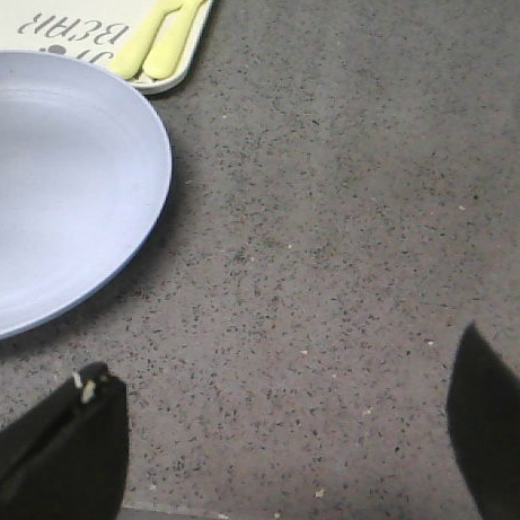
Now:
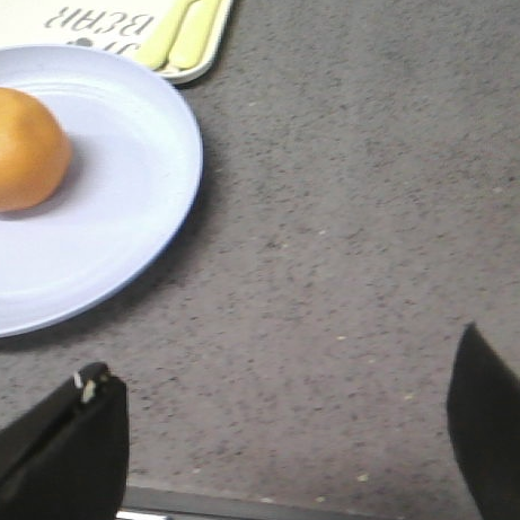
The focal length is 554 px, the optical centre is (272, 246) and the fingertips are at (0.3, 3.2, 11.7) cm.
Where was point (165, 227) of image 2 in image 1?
[131, 238]
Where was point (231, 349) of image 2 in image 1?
[194, 362]
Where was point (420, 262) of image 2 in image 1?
[384, 277]
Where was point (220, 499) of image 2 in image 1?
[176, 515]
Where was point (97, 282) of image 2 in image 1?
[60, 293]
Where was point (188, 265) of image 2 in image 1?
[154, 277]
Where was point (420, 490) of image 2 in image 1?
[376, 505]
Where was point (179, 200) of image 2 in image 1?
[147, 211]
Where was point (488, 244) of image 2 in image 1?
[451, 261]
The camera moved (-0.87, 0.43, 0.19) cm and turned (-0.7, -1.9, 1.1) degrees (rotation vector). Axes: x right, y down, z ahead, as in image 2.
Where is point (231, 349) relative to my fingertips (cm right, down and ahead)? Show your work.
In image 1: (194, 362)
Lens distortion: small
With the camera's turn undone = (194, 362) rotated by (0.7, 1.9, -1.1) degrees = (215, 356)
Parallax in x = 215 - 231 = -16 px
Pixels from centre = 215 - 272 = -57 px
Depth = (focal length * move right - pixels from centre * move ahead) / parallax = (554 * (-0.87) - (-57) * 0.19) / (-16) = (-481.98 - (-10.83)) / (-16) = -471.15 / (-16) = 29.4 cm
Right of the camera = (x - centre x) * depth / focal length = (231 - 272) * 29.4 / 554 = -2.2 cm
Down from the camera = (y - centre y) * depth / focal length = (349 - 246) * 29.4 / 554 = 5.5 cm
From the fingertips = (right, down, depth) - fingertips = (-2.2, 5.5, 29.4) - (0.3, 3.2, 11.7) = (-2.5, 2.3, 17.7) cm
If I closed now, would that point be between the fingertips? no
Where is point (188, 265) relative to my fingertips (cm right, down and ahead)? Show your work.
In image 1: (154, 277)
Lens distortion: small
With the camera's turn undone = (154, 277) rotated by (0.7, 1.9, -1.1) degrees = (174, 272)
Parallax in x = 174 - 188 = -14 px
Pixels from centre = 174 - 272 = -98 px
Depth = (focal length * move right - pixels from centre * move ahead) / parallax = (554 * (-0.87) - (-98) * 0.19) / (-14) = (-481.98 - (-18.62)) / (-14) = -463.36 / (-14) = 33.1 cm
Right of the camera = (x - centre x) * depth / focal length = (188 - 272) * 33.1 / 554 = -5.0 cm
Down from the camera = (y - centre y) * depth / focal length = (265 - 246) * 33.1 / 554 = 1.1 cm
From the fingertips = (right, down, depth) - fingertips = (-5.0, 1.1, 33.1) - (0.3, 3.2, 11.7) = (-5.3, -2.1, 21.4) cm
If I closed now, would that point be between the fingertips? no
